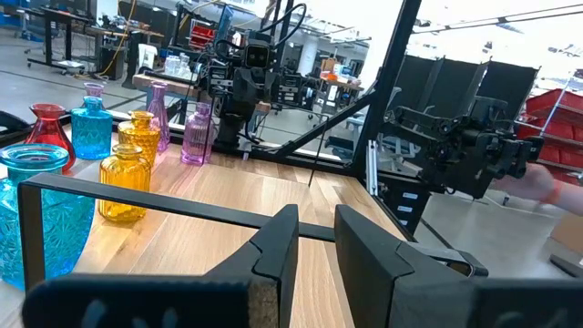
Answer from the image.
**Suppose a person claims the yellow vase @ (124, 169) is farther from the lens than the round cyan vase @ (33, 158). Is that person wrong or right? Format: JSON**
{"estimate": "right"}

**A rope from the camera is just long enough to reach the round cyan vase @ (33, 158). Would it reach the yellow vase @ (124, 169) too? Format: JSON**
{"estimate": "no"}

**Which way, right or left, should you tell someone standing behind the camera and facing the same way to turn so the round cyan vase @ (33, 158) is straight ahead? Format: JSON**
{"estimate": "left"}

